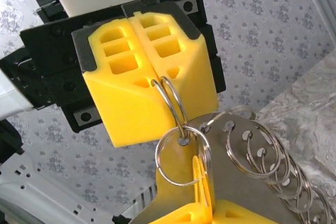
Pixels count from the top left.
Q: Does the end effector have to travel left to line up with the flat grey metal plate at x=249, y=190?
1. Yes 2. No
A: 2. No
Q: Please estimate how far the flat grey metal plate at x=249, y=190 lies ahead of the gripper tips along its pointing axis. In cm, please.
A: 1.2cm
